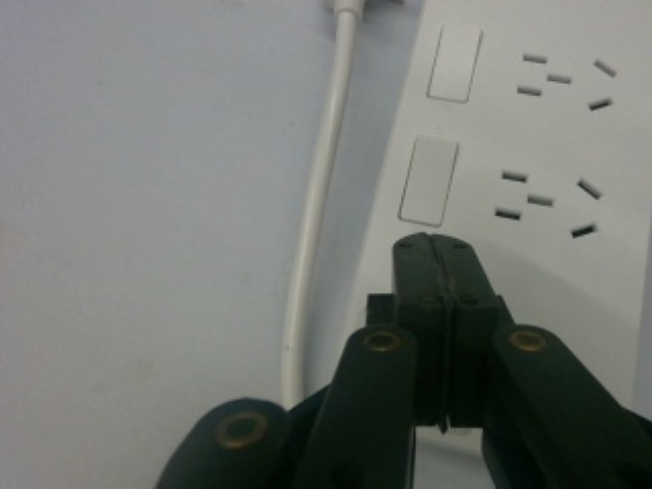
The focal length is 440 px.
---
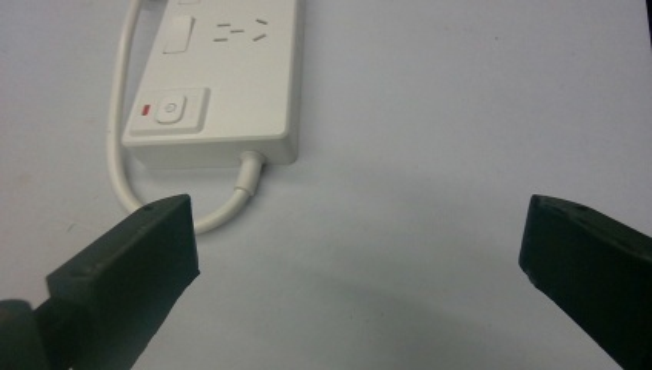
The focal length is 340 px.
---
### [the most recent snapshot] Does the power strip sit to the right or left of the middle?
left

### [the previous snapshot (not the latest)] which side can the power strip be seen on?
right

